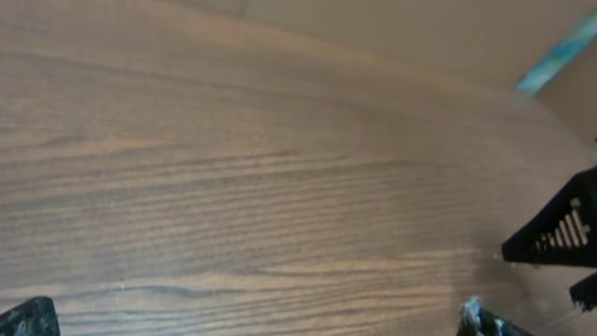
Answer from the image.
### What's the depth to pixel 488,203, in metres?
Its depth is about 0.502 m.

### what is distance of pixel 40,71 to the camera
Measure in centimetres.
I'd say 31.0 cm.

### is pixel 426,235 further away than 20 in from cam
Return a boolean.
False

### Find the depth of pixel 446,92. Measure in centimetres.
It's roughly 71.6 cm from the lens.

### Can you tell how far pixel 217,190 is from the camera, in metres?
The camera is 0.311 m from pixel 217,190.

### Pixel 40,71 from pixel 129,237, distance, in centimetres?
16.8 cm or so.

